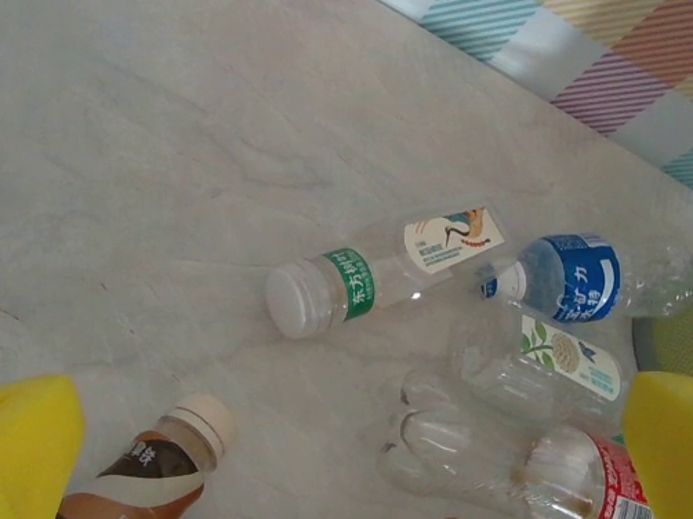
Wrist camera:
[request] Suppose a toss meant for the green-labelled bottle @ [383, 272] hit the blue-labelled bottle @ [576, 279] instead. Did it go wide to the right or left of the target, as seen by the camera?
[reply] Right
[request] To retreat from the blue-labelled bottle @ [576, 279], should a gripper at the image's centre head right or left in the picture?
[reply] Left
